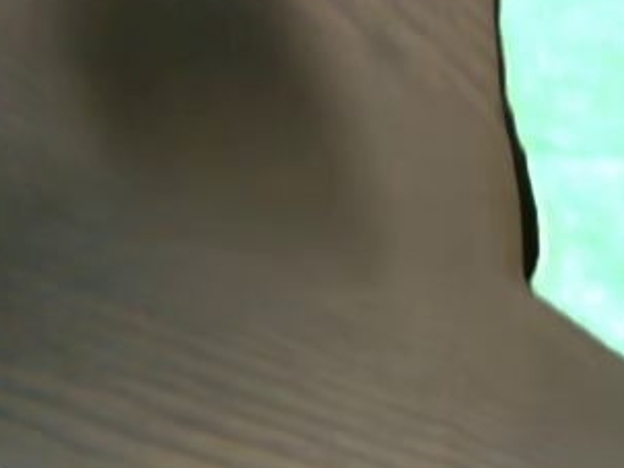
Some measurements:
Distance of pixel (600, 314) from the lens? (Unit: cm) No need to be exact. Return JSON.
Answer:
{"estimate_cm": 36}
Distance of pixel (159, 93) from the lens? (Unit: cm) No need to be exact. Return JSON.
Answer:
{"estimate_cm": 23}
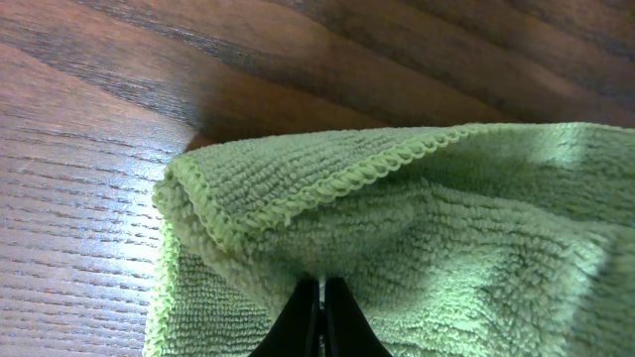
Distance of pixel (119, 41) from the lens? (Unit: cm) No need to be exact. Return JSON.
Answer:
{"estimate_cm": 7}
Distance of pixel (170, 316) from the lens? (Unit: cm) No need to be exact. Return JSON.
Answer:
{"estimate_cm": 8}
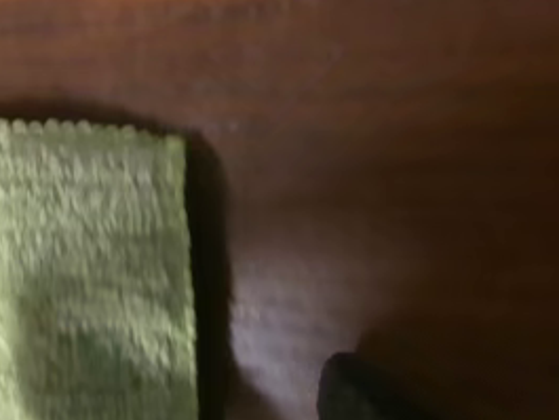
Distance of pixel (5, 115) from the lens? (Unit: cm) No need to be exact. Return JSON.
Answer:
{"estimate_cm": 12}
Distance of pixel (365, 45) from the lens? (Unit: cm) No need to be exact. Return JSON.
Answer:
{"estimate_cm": 10}
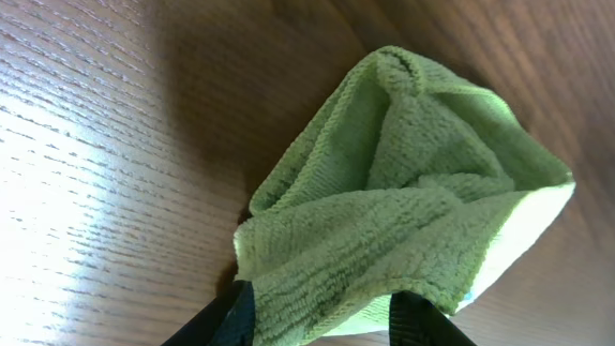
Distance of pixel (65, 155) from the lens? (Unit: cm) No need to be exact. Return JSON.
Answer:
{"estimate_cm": 12}
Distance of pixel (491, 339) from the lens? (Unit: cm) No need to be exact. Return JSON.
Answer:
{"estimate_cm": 29}
